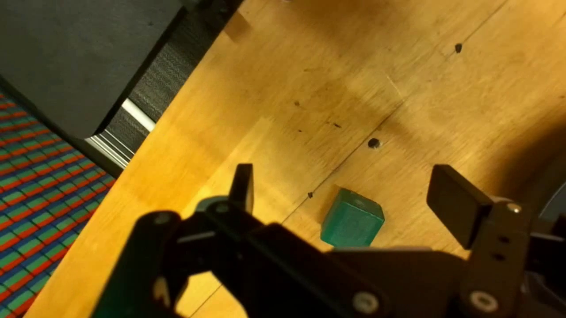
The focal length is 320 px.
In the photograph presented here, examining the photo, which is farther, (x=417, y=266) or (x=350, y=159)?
(x=350, y=159)

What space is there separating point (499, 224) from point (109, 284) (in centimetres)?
11.5

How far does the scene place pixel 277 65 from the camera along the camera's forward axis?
0.266m

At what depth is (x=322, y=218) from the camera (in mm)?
293

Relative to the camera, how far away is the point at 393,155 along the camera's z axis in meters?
0.267

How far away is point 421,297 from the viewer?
80mm

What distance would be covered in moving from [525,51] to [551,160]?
0.085 meters

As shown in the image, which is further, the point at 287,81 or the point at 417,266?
the point at 287,81

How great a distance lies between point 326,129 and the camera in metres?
0.272

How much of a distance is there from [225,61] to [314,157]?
0.364ft

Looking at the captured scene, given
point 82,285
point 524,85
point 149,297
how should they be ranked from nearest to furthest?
point 149,297, point 524,85, point 82,285

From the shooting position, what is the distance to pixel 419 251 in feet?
0.323

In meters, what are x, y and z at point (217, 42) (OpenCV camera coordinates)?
(-0.056, -0.099, 0.271)

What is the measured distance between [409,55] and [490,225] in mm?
180

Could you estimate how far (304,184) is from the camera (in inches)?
11.31

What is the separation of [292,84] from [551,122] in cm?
19.7

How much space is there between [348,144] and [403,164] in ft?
0.158

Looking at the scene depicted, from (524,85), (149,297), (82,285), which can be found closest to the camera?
(149,297)

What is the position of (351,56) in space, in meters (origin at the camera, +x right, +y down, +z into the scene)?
(0.052, -0.082, 0.254)

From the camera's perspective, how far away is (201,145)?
29.8 centimetres

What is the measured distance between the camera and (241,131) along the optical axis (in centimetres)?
28.7

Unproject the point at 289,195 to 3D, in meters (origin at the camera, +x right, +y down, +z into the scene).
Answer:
(0.004, 0.032, 0.292)
